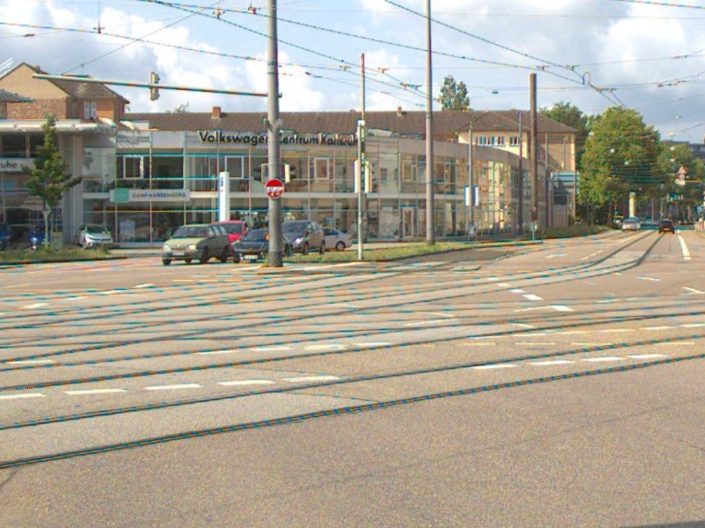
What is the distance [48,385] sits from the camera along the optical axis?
47.6 ft

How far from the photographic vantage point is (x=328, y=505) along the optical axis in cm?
821

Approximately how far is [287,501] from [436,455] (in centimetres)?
183

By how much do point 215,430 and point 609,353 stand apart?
716 cm

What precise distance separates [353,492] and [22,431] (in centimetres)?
341

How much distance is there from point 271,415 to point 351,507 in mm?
3643

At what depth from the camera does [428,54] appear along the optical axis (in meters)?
69.5

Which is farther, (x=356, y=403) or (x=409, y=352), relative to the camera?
(x=409, y=352)

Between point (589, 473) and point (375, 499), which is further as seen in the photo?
point (589, 473)

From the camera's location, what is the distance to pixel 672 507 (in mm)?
8289

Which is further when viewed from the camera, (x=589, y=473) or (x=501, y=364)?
(x=501, y=364)

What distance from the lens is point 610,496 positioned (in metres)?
8.54

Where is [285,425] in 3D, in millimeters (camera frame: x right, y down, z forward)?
(-508, 1179, 11267)

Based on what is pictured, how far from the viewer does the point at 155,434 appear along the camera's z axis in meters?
10.7

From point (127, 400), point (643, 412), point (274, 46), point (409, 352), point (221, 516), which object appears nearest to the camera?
point (221, 516)

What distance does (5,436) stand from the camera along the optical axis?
35.5 feet

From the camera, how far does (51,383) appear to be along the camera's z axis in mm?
14576

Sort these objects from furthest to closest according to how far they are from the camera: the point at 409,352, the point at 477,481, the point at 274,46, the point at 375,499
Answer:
the point at 274,46, the point at 409,352, the point at 477,481, the point at 375,499

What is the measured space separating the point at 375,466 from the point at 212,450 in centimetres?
130

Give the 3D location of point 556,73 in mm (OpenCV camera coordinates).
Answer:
(5846, -5227, 41818)

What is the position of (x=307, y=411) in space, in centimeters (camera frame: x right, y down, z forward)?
(-36, 115, 1208)

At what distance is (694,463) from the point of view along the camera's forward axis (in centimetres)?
965

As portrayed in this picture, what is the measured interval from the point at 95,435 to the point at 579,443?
11.5 ft
